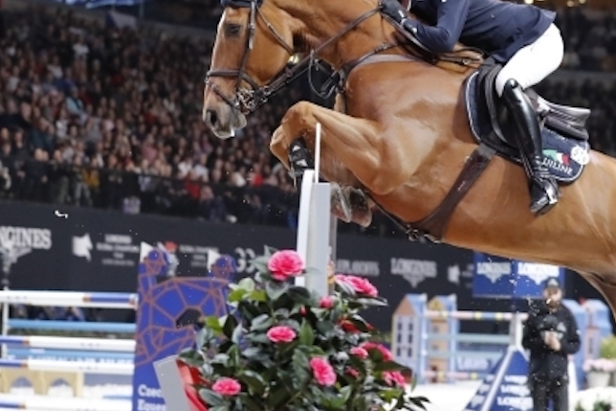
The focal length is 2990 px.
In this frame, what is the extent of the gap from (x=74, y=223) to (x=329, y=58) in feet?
93.1

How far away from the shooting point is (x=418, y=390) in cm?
4423

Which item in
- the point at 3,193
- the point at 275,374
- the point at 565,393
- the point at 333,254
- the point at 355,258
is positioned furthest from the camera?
the point at 355,258

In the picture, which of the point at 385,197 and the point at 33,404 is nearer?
the point at 385,197

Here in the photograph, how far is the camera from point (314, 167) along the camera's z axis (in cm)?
1185

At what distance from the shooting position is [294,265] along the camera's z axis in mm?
9832

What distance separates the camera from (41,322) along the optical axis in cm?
3602

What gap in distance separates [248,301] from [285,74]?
3350 mm

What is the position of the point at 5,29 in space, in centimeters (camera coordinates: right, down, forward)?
(-536, -312, 5304)

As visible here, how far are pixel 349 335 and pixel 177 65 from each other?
49.1 metres

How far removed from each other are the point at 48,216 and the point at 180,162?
405 inches

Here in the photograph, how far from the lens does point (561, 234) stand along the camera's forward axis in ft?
42.2

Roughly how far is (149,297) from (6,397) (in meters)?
5.48

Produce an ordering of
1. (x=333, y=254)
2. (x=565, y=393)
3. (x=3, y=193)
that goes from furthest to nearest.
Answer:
(x=3, y=193), (x=565, y=393), (x=333, y=254)

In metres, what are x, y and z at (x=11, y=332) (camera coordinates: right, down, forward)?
(-4.02, 1.73, 40.73)

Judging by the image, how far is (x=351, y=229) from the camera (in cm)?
5187

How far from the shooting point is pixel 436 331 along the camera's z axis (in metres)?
48.0

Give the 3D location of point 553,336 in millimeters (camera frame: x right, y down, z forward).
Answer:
(2080, 1111, 25304)

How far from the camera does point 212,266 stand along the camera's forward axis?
995 inches

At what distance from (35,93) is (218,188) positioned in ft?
16.8

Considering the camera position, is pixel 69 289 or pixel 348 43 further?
pixel 69 289

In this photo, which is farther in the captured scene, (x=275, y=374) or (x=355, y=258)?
(x=355, y=258)

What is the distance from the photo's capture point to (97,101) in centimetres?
5329
